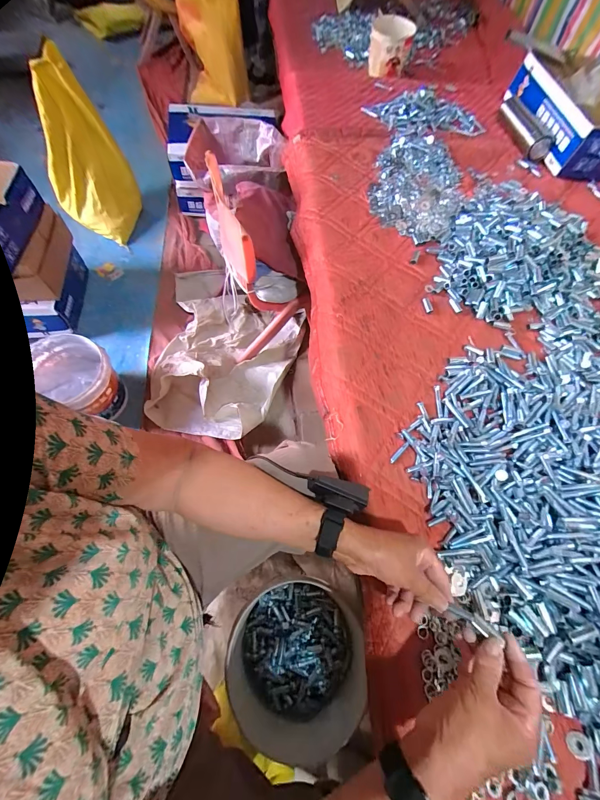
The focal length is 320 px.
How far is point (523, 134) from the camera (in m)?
0.90
